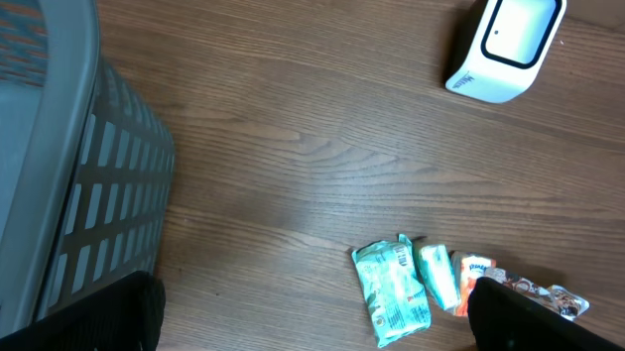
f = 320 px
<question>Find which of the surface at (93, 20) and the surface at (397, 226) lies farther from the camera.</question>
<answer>the surface at (397, 226)</answer>
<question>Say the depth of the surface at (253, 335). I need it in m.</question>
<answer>roughly 0.393 m</answer>
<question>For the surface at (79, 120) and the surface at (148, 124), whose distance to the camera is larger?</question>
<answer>the surface at (148, 124)</answer>
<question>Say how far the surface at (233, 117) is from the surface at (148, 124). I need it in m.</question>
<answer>roughly 0.148 m</answer>
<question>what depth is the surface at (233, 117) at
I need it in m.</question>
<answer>roughly 0.401 m</answer>
